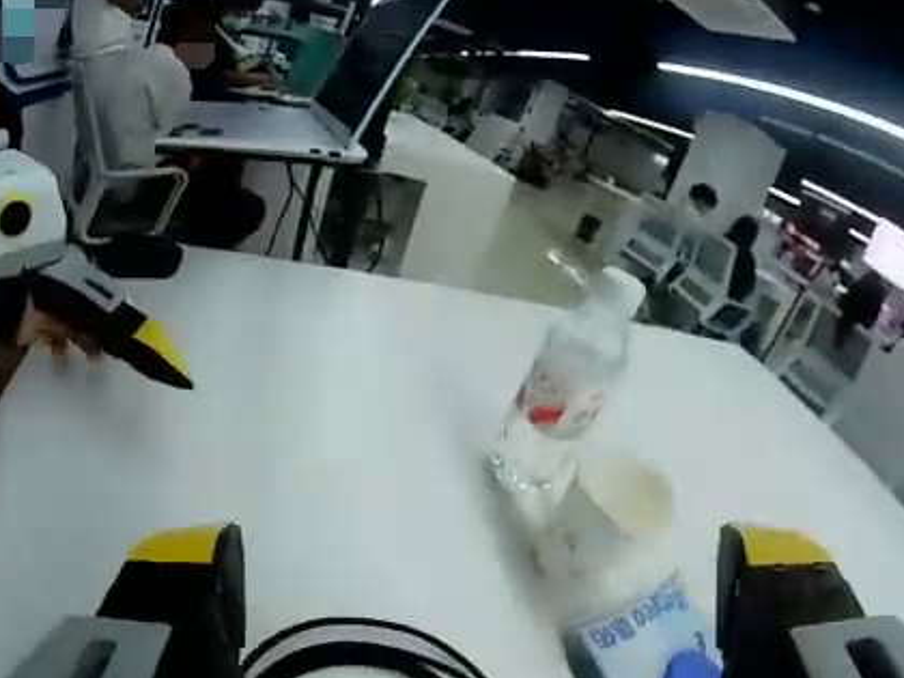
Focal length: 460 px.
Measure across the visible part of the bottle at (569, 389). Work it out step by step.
Physical size ≈ 5.5 cm
Edges: (530, 370), (604, 406)
Size in pixels = √((604 − 530)² + (406 − 370)²) = 82 px
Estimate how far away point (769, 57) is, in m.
2.818
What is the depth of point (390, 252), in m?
2.077
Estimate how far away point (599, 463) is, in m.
0.258
